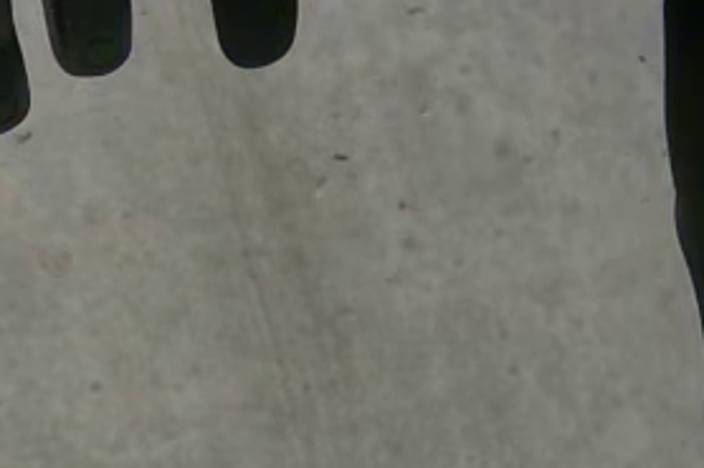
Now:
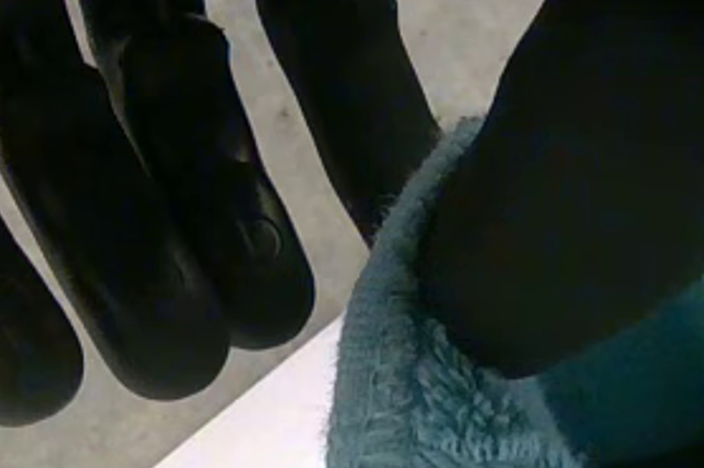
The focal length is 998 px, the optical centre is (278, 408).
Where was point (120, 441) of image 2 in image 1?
out of view
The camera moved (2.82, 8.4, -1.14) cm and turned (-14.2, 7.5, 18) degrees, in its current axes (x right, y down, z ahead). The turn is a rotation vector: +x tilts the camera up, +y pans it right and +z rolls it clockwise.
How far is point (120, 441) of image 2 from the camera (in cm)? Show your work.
Same point in image 1: out of view, so can't triangulate
Depth: about 73.3 cm
